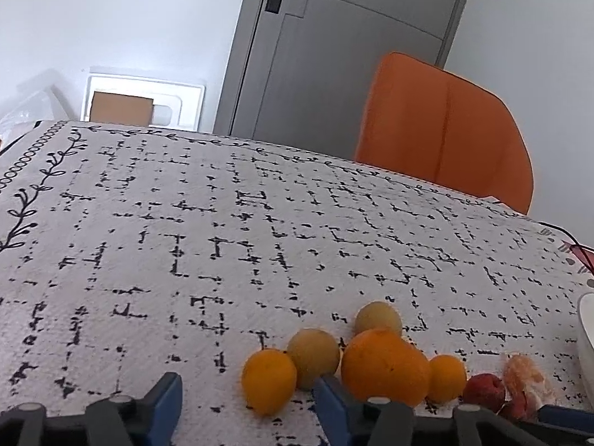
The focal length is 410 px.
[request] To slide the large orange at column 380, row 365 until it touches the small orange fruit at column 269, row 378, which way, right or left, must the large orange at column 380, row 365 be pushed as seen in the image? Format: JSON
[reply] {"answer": "left"}
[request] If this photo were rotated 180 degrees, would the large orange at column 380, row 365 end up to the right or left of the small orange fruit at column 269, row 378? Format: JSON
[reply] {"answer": "left"}
